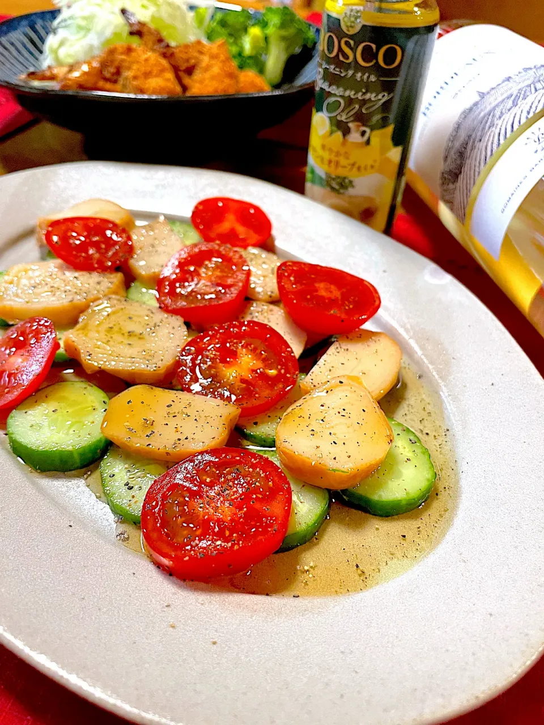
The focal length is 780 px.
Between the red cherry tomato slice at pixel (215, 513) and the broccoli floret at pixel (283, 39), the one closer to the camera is the red cherry tomato slice.
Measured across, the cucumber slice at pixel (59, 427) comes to 31 mm.
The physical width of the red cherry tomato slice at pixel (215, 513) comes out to 41 mm.
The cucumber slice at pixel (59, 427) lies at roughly 230 mm from the camera.
